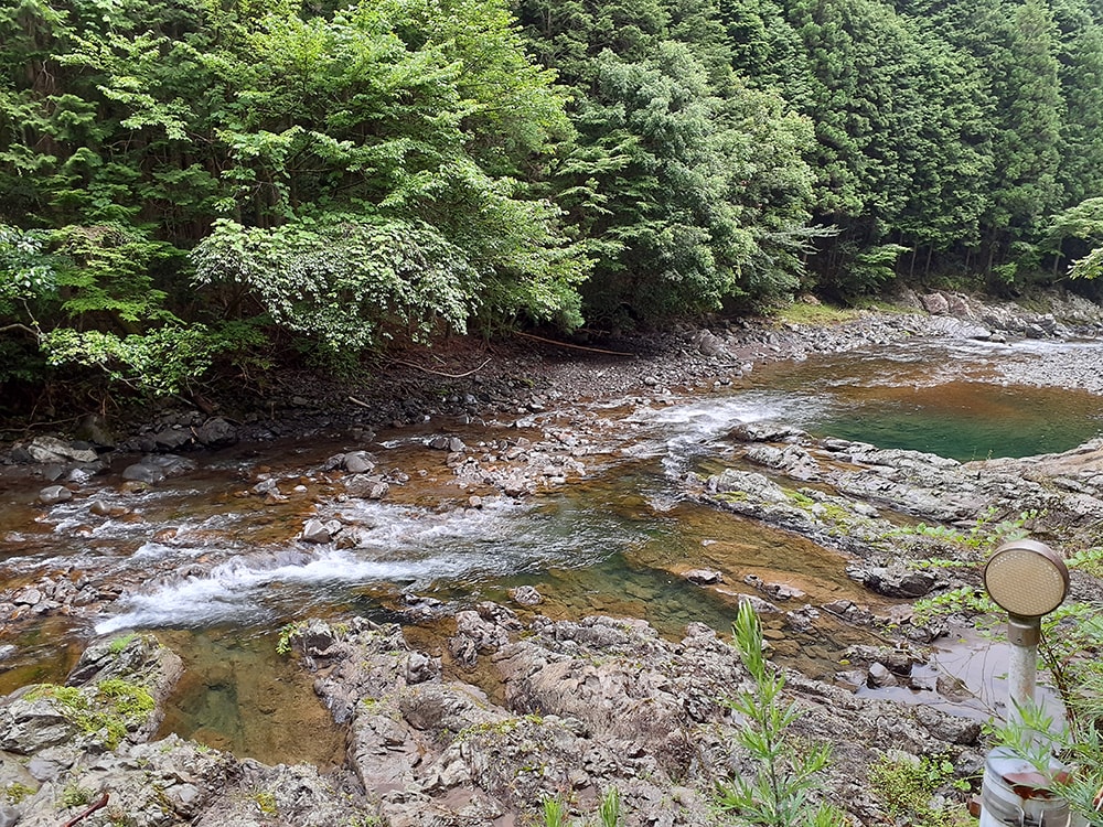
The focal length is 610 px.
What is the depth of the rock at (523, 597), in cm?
602.7
